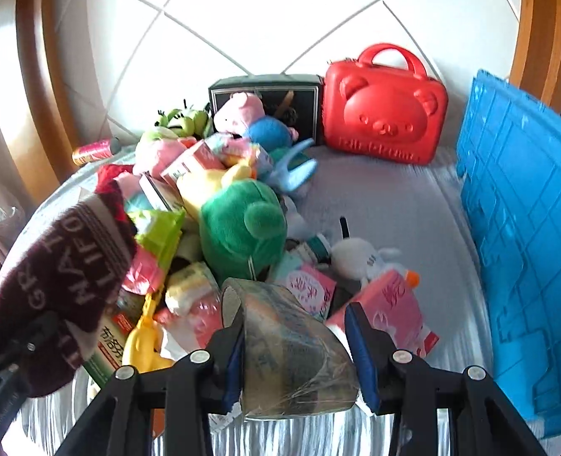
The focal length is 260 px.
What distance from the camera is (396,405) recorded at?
0.183 ft

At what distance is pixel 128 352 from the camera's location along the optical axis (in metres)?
0.20

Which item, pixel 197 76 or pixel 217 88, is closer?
pixel 217 88

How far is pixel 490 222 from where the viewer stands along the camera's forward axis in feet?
0.91

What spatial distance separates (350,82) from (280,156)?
0.24 meters

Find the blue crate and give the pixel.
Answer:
(551, 252)

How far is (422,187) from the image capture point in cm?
52.6

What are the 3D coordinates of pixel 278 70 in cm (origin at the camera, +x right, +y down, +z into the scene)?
(-1.3, -44.2, 62.8)

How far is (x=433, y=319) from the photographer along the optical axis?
0.995 feet

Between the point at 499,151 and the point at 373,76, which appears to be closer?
the point at 499,151

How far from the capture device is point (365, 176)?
1.813 ft

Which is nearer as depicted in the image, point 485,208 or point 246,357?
point 246,357

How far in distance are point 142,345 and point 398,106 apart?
608 millimetres

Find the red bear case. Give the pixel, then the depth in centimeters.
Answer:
(383, 114), 49.9 centimeters

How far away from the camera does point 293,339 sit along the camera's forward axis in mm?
88

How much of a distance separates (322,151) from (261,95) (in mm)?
211

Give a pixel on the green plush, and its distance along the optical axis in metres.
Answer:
[240,227], 0.267 metres

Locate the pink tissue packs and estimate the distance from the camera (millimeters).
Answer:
(387, 315), 241 millimeters

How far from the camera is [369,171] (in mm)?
570

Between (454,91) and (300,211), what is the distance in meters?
0.65

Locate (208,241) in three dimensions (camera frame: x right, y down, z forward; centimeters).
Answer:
(-8.2, 1.5, 28.7)
